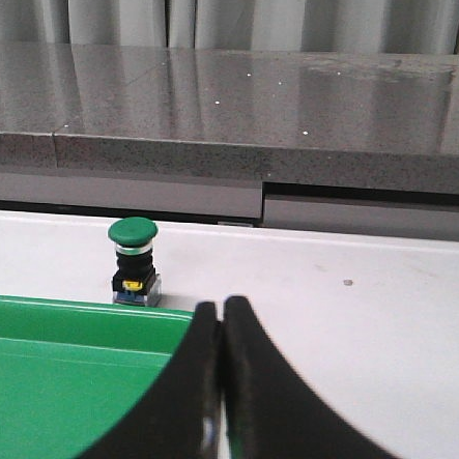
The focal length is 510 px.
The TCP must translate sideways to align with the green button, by 0.070 meters to the left.
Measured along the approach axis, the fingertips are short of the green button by 0.258 meters.
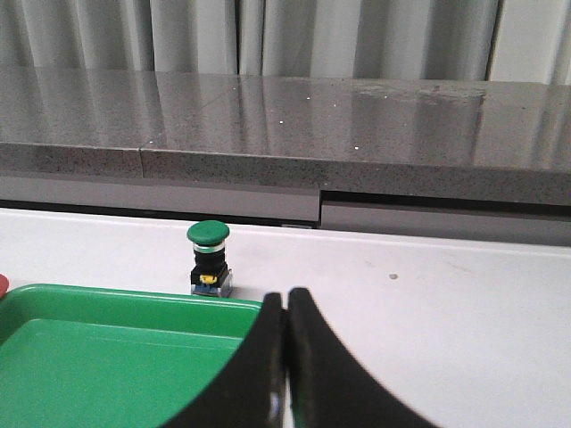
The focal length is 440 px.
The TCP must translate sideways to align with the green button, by 0.071 meters to the left.
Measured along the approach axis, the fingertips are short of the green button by 0.262 meters.
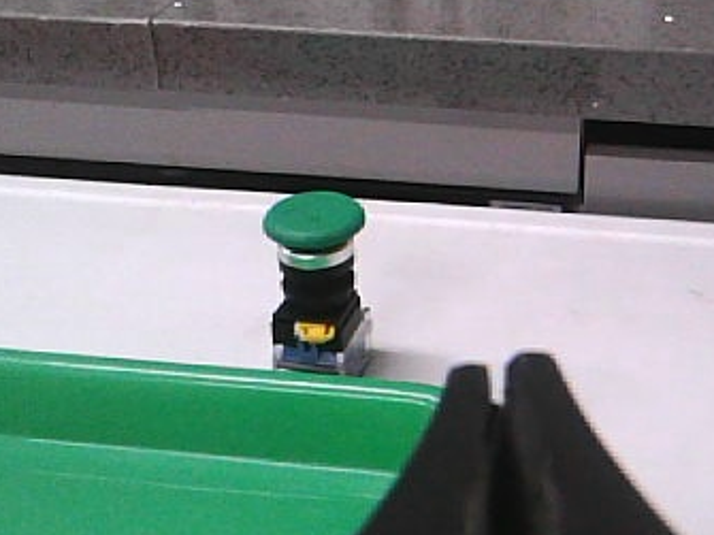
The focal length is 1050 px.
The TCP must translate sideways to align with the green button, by 0.073 meters to the left.
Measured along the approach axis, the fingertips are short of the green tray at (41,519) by 0.191 meters.
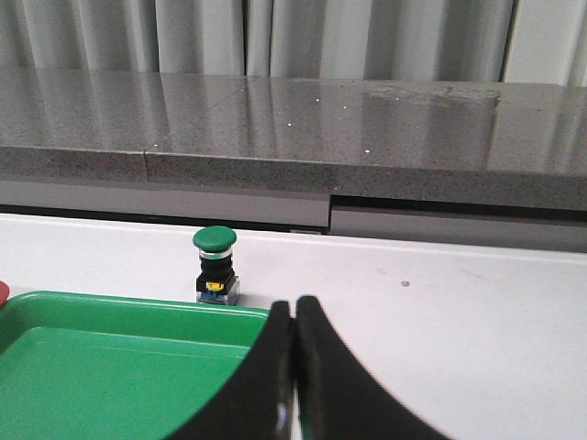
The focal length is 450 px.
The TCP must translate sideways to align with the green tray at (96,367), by 0.156 meters to the left.
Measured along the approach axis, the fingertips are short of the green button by 0.259 meters.
